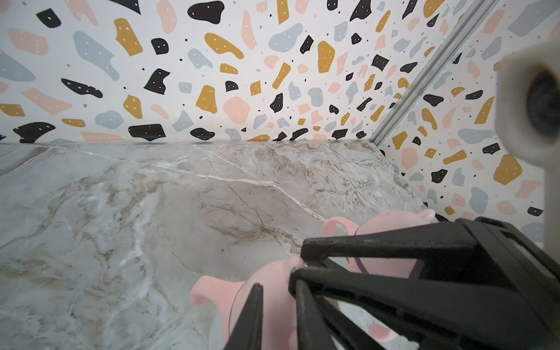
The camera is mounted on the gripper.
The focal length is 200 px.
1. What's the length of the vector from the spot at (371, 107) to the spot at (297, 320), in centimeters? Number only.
61
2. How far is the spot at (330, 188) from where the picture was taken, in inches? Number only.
17
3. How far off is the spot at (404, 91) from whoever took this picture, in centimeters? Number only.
57
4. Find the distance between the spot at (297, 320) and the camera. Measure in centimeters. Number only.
7
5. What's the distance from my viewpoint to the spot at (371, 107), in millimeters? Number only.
563
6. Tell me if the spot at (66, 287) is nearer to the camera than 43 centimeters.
yep
